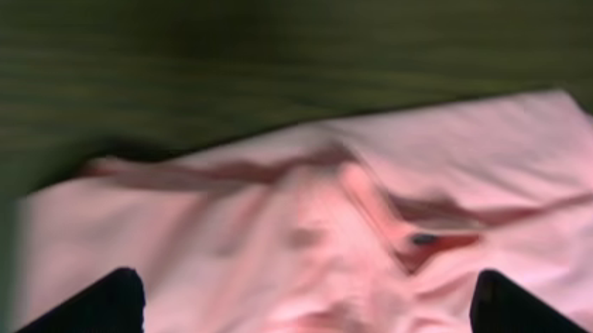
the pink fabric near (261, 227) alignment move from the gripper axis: Left by 2.2 cm and down by 9.3 cm.
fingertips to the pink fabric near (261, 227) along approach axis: 14.1 cm.
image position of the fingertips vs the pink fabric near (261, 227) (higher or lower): Lower.
